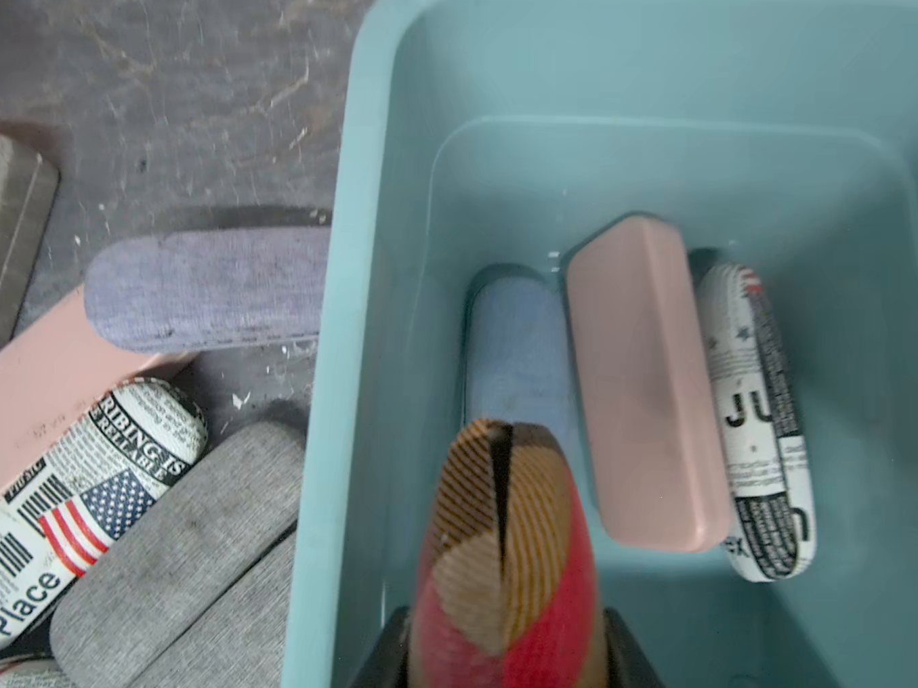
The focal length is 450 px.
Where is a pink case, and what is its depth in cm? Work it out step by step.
Pixel: (639, 356)
Edge pixels: (582, 399), (708, 376)
Apparent span = sqrt((708 - 582)^2 + (399 - 376)^2) = 128 px
True span ≈ 6.7 cm
Depth = focal length * true span / apparent span = 450 * 6.7 / 128 = 23.6 cm
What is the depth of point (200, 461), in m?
0.257
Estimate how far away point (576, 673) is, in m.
0.066
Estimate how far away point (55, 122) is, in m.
0.322
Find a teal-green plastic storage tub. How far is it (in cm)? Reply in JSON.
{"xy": [866, 127], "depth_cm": 17.5}
